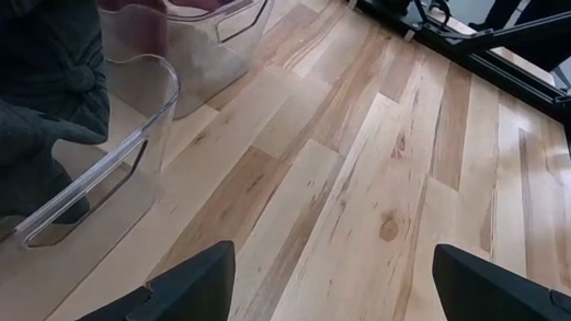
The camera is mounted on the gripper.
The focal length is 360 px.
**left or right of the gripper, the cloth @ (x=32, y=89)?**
Left

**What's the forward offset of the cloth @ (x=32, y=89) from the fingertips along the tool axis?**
119 mm

